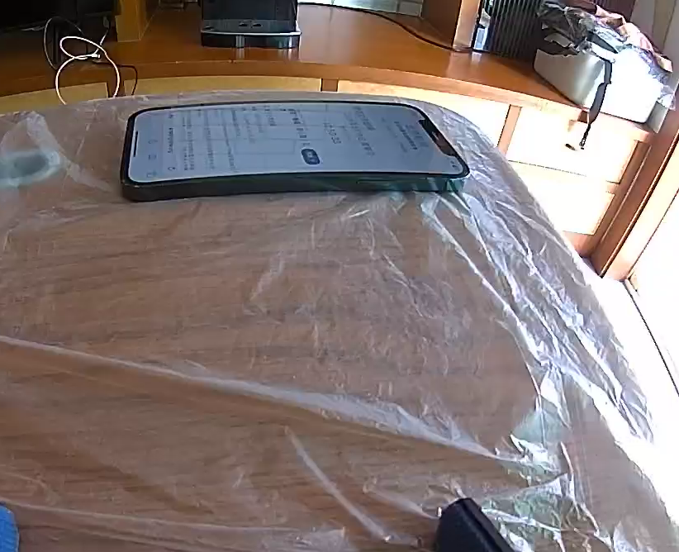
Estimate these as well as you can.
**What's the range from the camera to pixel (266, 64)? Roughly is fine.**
101 centimeters from the camera.

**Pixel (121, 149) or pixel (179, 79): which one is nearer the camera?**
Pixel (121, 149) sits closer.

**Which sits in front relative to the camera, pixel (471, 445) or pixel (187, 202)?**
Going with pixel (471, 445).

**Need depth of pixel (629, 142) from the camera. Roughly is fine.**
127 centimeters, roughly.

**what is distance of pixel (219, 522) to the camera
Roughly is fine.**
10 centimeters.

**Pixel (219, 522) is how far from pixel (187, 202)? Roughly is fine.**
Best guess: 12 centimeters.

